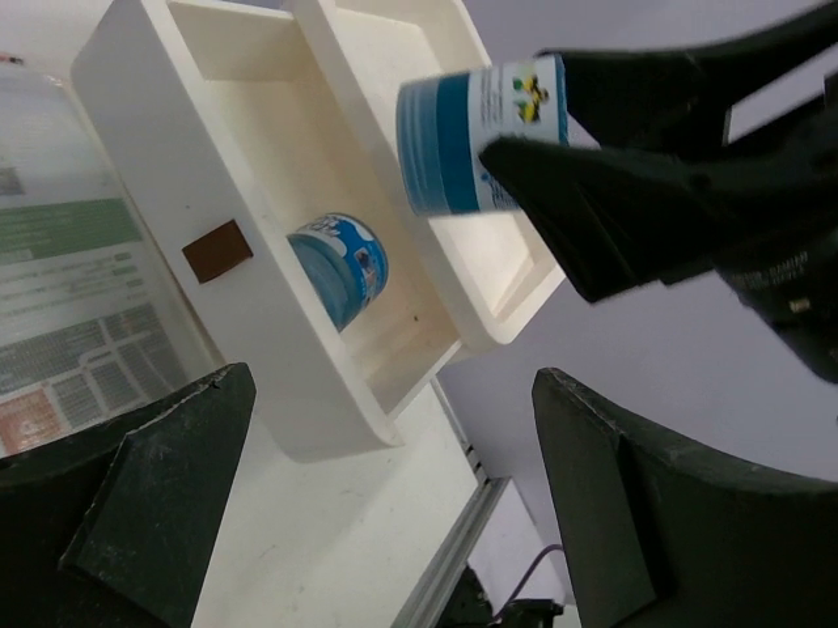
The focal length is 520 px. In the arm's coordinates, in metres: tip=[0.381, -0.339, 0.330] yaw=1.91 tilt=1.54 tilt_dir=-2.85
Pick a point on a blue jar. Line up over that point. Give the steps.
Blue jar: pixel (342, 255)
Going straight down, the gripper lands at: (1, 532)
Offset right in the image ≈ 0.044 m
Offset up in the image ≈ 0.124 m
Image right, in the arm's axes = (cos(yaw), sin(yaw)) = (cos(1.91), sin(1.91)) = (-0.333, 0.943)
Image up, in the arm's axes = (-sin(yaw), cos(yaw)) = (-0.943, -0.333)
Move = offset right * image right + offset up * image up = 0.044 * (-0.333, 0.943) + 0.124 * (-0.943, -0.333) = (-0.132, 0.000) m
Goal = tip + move = (0.381, -0.339) + (-0.132, 0.000) = (0.249, -0.339) m
Length of the move = sqrt((-0.132)^2 + 0.000^2) = 0.132 m
Already lined up (within 0.02 m)? 0.132 >= 0.02, so no
